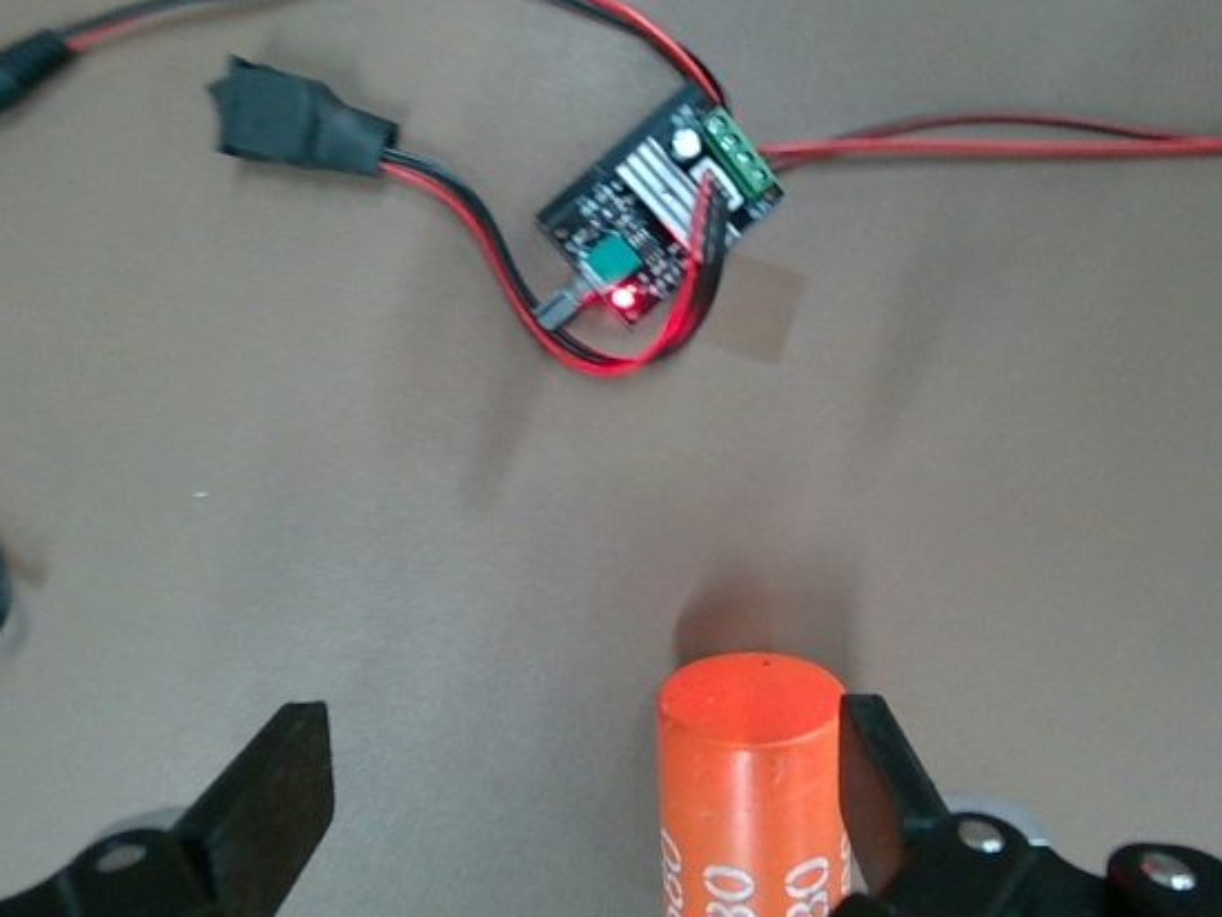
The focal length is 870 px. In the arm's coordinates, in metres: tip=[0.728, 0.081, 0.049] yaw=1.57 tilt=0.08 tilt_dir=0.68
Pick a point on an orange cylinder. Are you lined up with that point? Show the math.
Orange cylinder: pixel (749, 722)
Where the gripper would land: (592, 600)
Error right in the image: about 0.036 m
Error up in the image: about -0.018 m
Image right, in the arm's axes = (cos(yaw), sin(yaw)) = (cos(1.57), sin(1.57)) = (0.001, 1.000)
Image up, in the arm's axes = (-sin(yaw), cos(yaw)) = (-1.000, 0.001)
Move = error right * image right + error up * image up = 0.036 * (0.001, 1.000) + (-0.018) * (-1.000, 0.001) = (0.018, 0.036) m
Target = tip + move = (0.728, 0.081) + (0.018, 0.036) = (0.746, 0.117) m
Distance to move = sqrt(0.018^2 + 0.036^2) = 0.040 m
Lined up (within 0.02 m)? 0.040 >= 0.02, so no
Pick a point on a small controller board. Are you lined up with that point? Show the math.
Small controller board: pixel (624, 217)
Where the gripper would land: (592, 600)
Error right in the image: about 0.010 m
Error up in the image: about 0.096 m
Image right, in the arm's axes = (cos(yaw), sin(yaw)) = (cos(1.57), sin(1.57)) = (0.001, 1.000)
Image up, in the arm's axes = (-sin(yaw), cos(yaw)) = (-1.000, 0.001)
Move = error right * image right + error up * image up = 0.010 * (0.001, 1.000) + 0.096 * (-1.000, 0.001) = (-0.096, 0.010) m
Target = tip + move = (0.728, 0.081) + (-0.096, 0.010) = (0.632, 0.091) m
Distance to move = sqrt((-0.096)^2 + 0.010^2) = 0.097 m
Lined up (within 0.02 m)? 0.097 >= 0.02, so no
